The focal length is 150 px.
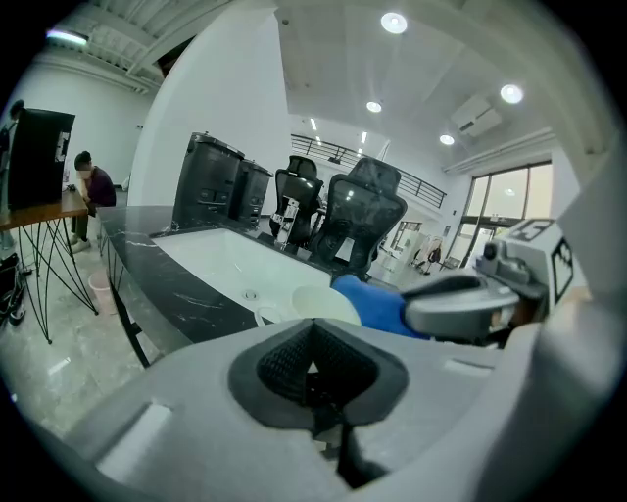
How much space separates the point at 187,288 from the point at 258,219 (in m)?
2.226

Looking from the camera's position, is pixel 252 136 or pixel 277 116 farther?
pixel 277 116

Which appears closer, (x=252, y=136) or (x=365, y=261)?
(x=365, y=261)

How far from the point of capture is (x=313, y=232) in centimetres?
137.1

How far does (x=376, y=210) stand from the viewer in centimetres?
87.0

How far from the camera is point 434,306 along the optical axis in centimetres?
8.9

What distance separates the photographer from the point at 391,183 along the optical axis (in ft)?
2.606

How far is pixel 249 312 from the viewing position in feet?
0.635

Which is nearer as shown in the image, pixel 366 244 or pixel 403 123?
pixel 366 244

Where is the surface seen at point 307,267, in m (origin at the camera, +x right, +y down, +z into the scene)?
(-0.022, 0.062, 0.486)

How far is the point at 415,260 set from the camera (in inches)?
207.03

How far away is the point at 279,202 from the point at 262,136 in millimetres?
1629

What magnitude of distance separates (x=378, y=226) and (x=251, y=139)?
2209 mm

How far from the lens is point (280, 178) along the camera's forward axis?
52.43 inches

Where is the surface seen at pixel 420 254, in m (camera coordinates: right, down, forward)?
(4.227, 0.233, 5.092)

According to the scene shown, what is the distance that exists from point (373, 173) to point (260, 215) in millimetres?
1894

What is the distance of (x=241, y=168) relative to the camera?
5.341ft

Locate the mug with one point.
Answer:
[316,302]
